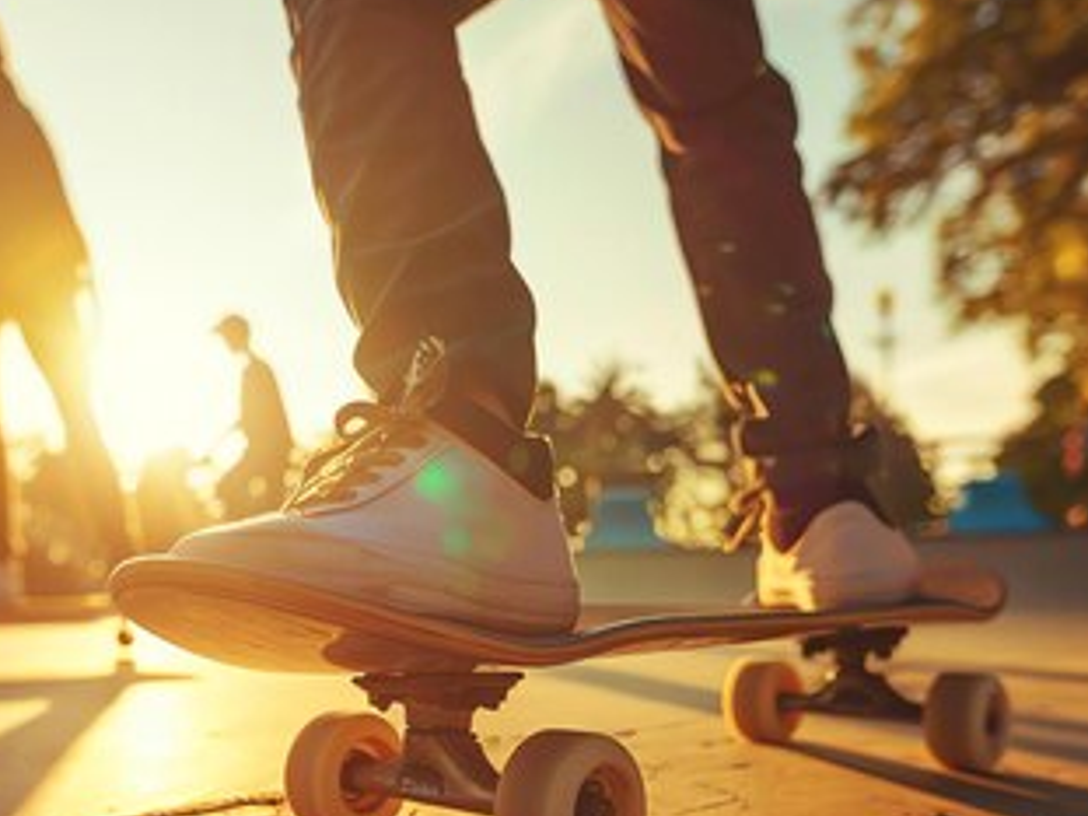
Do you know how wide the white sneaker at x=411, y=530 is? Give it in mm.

116 mm.

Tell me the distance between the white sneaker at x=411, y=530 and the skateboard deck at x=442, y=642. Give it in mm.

77 mm.

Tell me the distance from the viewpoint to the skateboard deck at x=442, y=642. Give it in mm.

790 mm.

